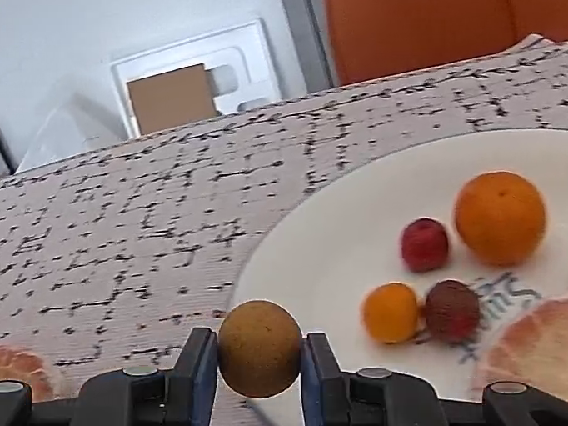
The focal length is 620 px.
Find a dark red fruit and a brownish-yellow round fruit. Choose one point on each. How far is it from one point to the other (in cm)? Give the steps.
Dark red fruit: at (423, 244), depth ≈ 26.4 cm
Brownish-yellow round fruit: at (256, 335), depth ≈ 12.2 cm
Offset across the image ≈ 7.2 cm
Depth offset = 26.4 - 12.2 = 14.2 cm
Straight-line distance = √(offset across the image² + depth offset²) = √(7.2² + 14.2²) = 15.9 cm
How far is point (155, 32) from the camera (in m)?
1.689
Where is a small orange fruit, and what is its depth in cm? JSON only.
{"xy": [497, 211], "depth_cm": 24.1}
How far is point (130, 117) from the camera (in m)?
1.766
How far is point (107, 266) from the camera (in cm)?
36.3
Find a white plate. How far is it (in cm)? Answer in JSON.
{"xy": [336, 244], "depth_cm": 27.8}
